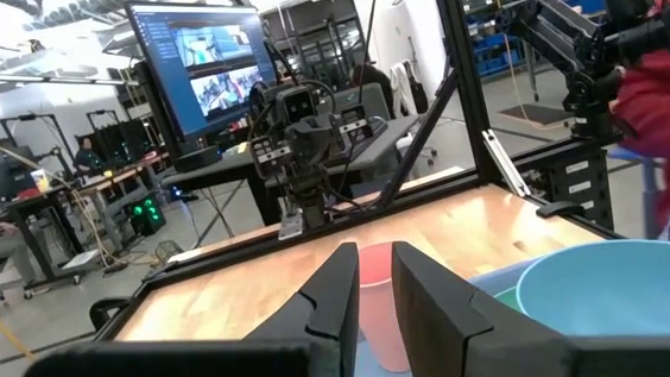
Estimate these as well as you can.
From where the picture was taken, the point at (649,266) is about 305 mm away.
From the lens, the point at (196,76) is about 1251 mm away.
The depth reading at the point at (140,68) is 1124 mm.
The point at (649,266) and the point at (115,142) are 5334 mm apart.
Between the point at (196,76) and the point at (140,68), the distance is 175 mm.
